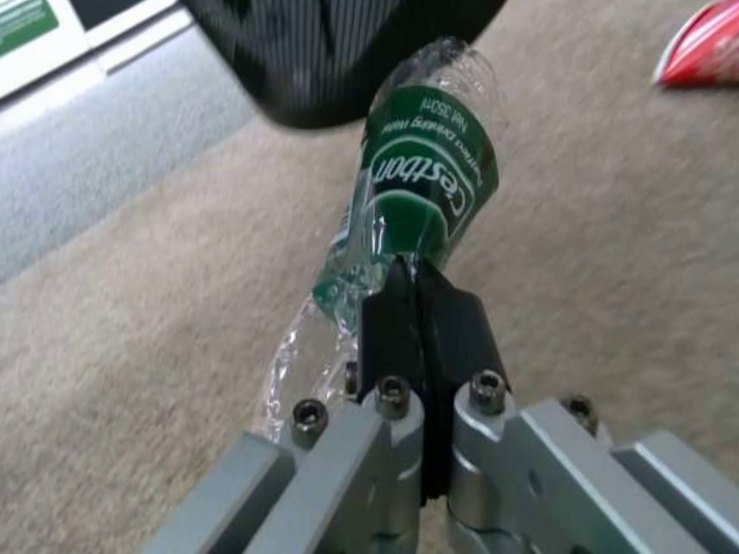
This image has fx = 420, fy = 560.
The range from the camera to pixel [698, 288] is 18.4 centimetres.
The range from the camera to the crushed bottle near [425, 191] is 14.4 centimetres.
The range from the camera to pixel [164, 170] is 66.5 centimetres.
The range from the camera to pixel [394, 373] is 9.9 centimetres.
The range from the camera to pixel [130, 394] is 28.4 centimetres.
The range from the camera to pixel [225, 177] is 50.5 centimetres.
